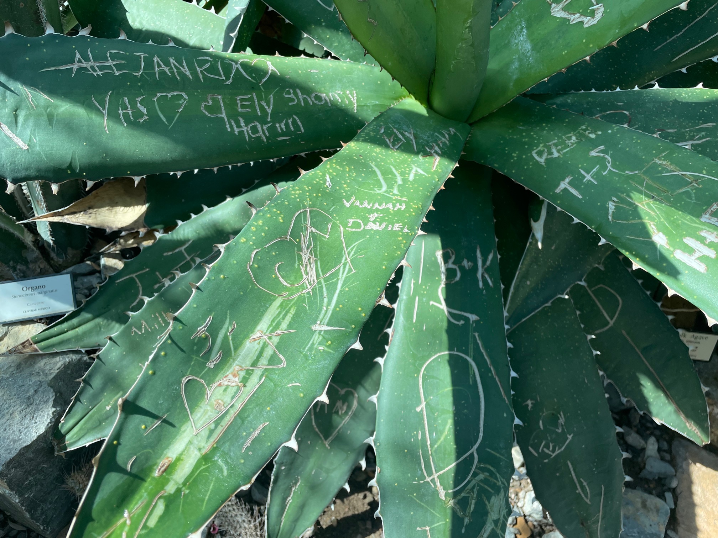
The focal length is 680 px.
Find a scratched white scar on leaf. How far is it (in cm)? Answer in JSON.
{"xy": [426, 436], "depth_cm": 81.7}
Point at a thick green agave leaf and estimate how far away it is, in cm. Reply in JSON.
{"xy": [146, 275], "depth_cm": 98.2}
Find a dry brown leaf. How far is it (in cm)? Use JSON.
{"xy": [106, 207], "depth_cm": 100.5}
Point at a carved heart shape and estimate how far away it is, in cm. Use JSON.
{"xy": [342, 411], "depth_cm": 95.6}
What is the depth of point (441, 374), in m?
0.833
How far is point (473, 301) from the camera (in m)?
0.863
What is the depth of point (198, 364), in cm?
67.9
